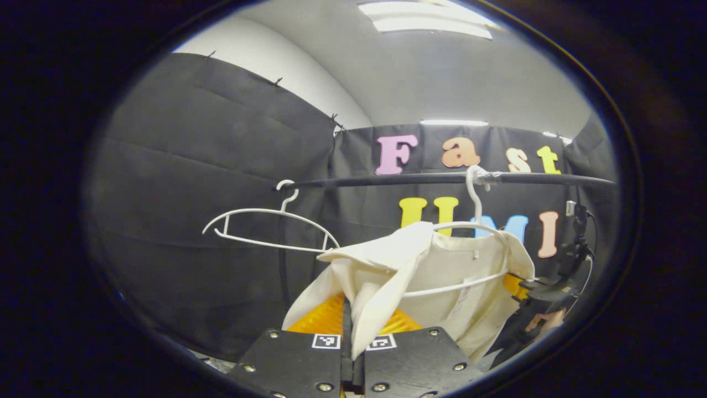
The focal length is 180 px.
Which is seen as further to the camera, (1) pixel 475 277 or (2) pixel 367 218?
(2) pixel 367 218

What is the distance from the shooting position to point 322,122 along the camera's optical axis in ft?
4.600

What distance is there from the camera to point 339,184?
38.8 cm

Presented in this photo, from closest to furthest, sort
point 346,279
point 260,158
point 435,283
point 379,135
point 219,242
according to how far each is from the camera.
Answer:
point 346,279, point 435,283, point 219,242, point 260,158, point 379,135

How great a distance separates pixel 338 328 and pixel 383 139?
1.319m

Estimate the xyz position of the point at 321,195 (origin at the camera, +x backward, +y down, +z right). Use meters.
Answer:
(-1.281, -0.051, -0.229)

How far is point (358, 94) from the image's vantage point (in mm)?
2120

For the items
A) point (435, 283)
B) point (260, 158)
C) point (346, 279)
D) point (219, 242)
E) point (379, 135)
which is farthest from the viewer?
point (379, 135)

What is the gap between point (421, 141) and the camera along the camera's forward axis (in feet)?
3.589

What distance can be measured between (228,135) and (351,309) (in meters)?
1.052

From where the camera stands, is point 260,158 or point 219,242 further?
point 260,158

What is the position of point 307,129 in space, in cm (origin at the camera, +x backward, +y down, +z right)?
(-124.8, -65.1, -35.7)

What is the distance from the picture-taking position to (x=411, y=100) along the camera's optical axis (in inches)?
79.65

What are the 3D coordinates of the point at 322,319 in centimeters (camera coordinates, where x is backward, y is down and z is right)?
(-9.5, 9.1, -2.1)

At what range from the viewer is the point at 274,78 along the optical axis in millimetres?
1008

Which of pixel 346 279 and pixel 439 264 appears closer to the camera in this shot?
pixel 346 279

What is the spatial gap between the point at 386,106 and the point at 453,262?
2.711m

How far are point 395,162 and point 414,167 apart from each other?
140 mm

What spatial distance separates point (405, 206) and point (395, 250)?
0.894 metres

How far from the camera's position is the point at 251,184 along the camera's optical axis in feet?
2.816

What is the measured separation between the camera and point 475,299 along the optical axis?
19.1cm

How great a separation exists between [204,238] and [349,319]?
2.870ft

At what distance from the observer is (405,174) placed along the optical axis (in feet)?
1.003
